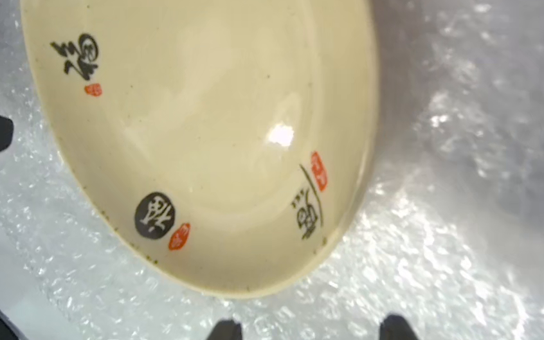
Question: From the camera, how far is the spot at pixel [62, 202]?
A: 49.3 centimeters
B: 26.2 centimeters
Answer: B

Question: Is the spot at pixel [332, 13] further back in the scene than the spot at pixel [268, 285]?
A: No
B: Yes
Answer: A

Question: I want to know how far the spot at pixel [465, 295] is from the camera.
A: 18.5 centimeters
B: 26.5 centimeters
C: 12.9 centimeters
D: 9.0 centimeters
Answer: C

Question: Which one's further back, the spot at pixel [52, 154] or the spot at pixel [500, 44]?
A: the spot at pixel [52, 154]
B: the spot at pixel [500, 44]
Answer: A

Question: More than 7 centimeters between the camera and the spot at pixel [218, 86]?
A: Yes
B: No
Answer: A

